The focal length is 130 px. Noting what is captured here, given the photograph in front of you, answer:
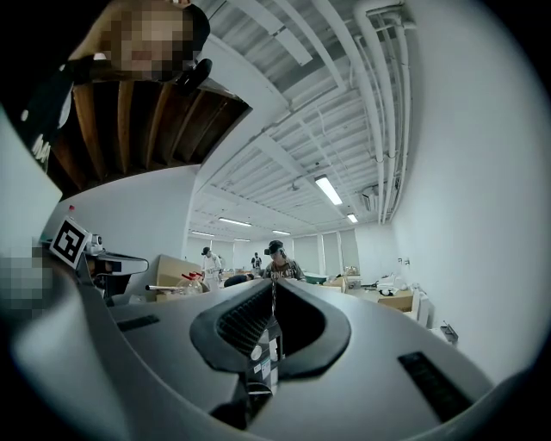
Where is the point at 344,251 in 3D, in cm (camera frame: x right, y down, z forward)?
(251.6, 128.3, 437.6)

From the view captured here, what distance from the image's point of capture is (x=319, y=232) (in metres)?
4.773

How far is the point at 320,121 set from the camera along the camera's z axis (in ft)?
4.084

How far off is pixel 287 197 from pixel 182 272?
2558mm

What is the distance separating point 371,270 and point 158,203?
572.7 centimetres

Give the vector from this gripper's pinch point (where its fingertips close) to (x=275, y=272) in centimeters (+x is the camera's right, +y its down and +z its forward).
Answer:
(-1.1, 60.2, 132.8)

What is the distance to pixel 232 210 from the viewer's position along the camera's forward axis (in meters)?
3.755

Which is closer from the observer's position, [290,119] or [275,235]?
[290,119]

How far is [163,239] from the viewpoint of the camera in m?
1.250

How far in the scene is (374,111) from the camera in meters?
0.735

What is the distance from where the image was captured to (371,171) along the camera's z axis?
201.9 cm

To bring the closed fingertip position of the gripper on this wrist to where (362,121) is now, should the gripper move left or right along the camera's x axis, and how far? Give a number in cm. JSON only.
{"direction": "right", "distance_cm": 100.8}

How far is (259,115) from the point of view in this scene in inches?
38.76

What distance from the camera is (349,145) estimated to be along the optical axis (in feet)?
5.016

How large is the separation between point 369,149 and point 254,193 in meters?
2.357

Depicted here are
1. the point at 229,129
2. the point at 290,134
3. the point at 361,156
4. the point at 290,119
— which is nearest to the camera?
the point at 290,119

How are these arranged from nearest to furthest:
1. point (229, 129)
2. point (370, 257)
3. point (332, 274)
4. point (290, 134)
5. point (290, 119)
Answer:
1. point (290, 119)
2. point (229, 129)
3. point (290, 134)
4. point (370, 257)
5. point (332, 274)

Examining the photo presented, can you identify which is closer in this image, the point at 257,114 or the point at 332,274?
the point at 257,114

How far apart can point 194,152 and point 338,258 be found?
16.585 ft

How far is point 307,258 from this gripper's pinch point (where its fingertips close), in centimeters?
514.1

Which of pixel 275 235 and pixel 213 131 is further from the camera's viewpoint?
pixel 275 235

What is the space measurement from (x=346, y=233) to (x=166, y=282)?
505.9 centimetres

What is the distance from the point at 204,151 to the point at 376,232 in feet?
17.251

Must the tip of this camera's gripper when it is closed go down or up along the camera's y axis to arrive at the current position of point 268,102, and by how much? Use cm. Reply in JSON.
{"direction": "up", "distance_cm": 99.1}

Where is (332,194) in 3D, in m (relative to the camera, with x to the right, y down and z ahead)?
(0.995, -0.393, 2.174)

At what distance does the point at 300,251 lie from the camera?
505.8cm

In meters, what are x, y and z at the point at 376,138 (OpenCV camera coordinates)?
(1.004, -0.785, 0.991)
